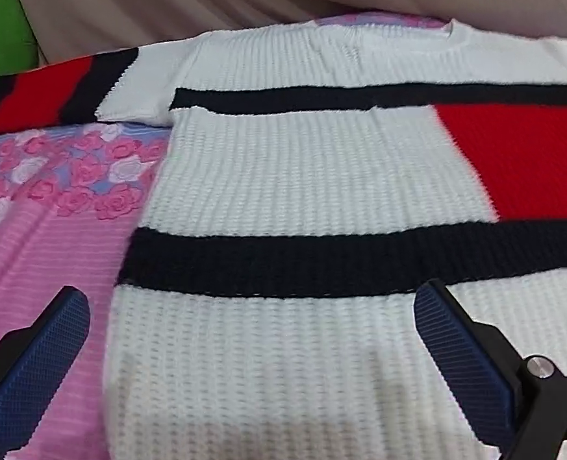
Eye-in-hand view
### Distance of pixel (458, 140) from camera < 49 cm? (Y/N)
Y

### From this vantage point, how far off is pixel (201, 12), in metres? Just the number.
0.487

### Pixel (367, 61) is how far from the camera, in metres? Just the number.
0.363

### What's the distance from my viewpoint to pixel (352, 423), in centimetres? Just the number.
14.6

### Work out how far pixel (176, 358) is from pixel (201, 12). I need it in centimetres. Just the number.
48.4

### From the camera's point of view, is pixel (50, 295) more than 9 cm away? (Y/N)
Y

